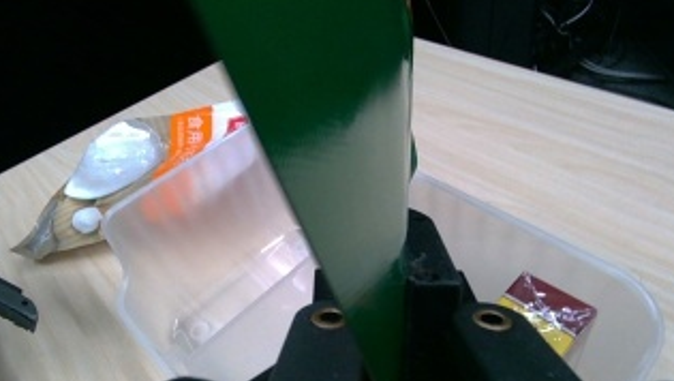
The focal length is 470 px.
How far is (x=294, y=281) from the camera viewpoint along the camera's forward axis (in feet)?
0.76

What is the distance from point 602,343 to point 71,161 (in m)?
0.47

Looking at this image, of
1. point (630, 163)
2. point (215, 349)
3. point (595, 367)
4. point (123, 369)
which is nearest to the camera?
point (595, 367)

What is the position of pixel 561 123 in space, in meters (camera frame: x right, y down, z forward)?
(0.188, -0.056, 0.389)

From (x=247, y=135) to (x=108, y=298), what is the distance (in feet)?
0.51

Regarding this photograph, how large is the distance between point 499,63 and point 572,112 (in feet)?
0.34

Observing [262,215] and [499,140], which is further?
[499,140]

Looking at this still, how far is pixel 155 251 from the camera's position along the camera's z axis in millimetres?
270

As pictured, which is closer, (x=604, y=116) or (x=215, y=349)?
(x=215, y=349)

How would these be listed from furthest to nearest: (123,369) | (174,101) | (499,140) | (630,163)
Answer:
(174,101), (499,140), (630,163), (123,369)

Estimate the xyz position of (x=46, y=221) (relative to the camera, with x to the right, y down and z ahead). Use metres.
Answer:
(-0.228, 0.024, 0.362)

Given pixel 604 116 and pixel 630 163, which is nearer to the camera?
pixel 630 163

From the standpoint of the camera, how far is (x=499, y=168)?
1.186ft

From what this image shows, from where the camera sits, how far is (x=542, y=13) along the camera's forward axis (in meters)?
1.26

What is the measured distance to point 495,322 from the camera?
0.233ft

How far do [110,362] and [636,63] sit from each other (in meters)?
1.70

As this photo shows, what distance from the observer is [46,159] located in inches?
18.46

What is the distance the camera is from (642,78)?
1.42 metres

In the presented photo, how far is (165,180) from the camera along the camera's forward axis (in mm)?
261

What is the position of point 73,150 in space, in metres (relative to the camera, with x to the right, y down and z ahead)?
(-0.267, -0.040, 0.472)

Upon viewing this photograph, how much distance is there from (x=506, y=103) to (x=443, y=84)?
67 millimetres

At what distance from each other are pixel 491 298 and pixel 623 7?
158.5 centimetres

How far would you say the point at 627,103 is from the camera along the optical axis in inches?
15.62
